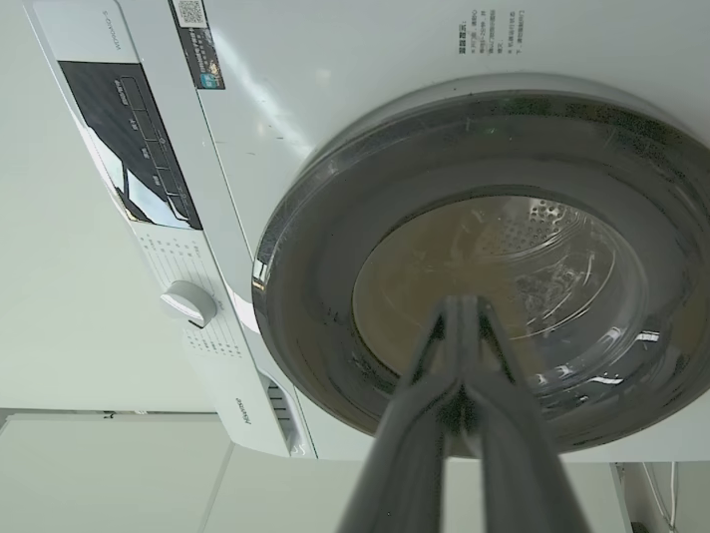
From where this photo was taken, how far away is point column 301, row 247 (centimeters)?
Approximately 43.8 cm.
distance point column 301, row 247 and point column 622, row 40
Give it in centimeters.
About 29.9 cm apart.
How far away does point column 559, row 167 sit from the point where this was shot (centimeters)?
About 35.9 cm from the camera.
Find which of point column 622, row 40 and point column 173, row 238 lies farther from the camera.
Point column 173, row 238, it's more distant.
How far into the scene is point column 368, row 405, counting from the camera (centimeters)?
I'd estimate 59.0 cm.
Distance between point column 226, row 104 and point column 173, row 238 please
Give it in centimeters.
They're about 16.9 cm apart.
